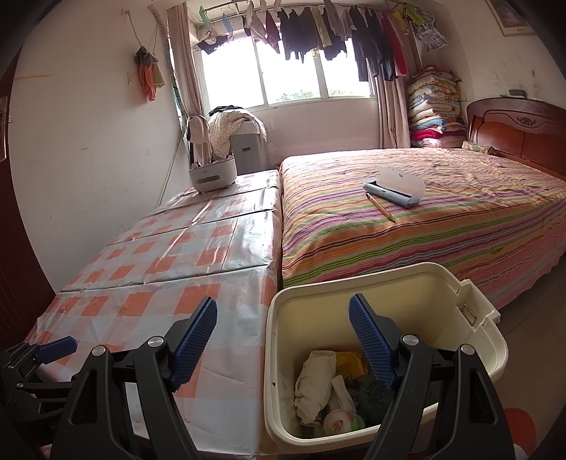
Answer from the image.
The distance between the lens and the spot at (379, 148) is 255 centimeters.
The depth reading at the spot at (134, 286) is 31 centimeters.
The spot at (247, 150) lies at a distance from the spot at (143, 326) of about 215 centimeters.
